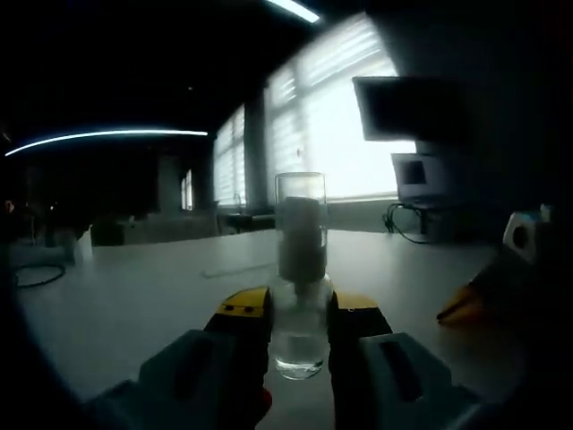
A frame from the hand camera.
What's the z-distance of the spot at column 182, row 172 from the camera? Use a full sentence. Measured from the camera, the spot at column 182, row 172 is 377.8 centimeters away.
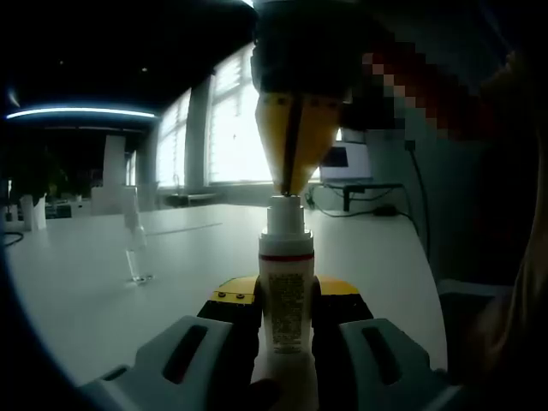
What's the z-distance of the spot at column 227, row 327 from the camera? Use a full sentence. Measured from the camera, the spot at column 227, row 327 is 5.7 centimeters away.
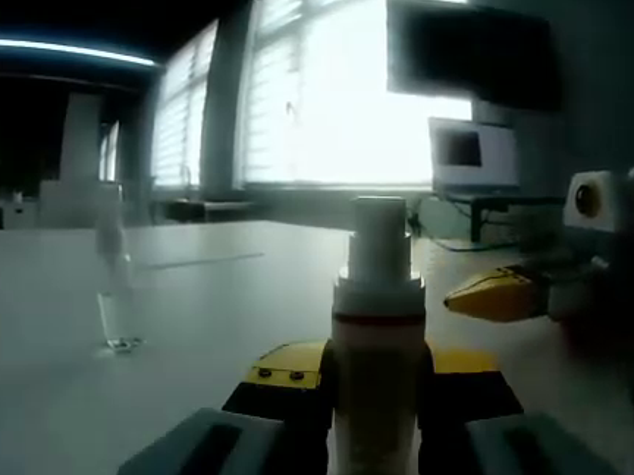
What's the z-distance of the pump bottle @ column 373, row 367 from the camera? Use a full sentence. Measured from the camera, the pump bottle @ column 373, row 367 is 8.8 centimeters away.
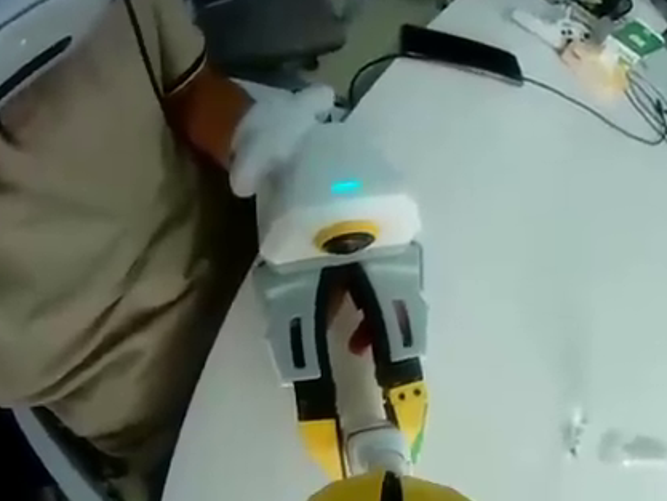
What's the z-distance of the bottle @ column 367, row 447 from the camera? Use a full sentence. Measured from the camera, the bottle @ column 367, row 447 is 13.0 centimeters away.
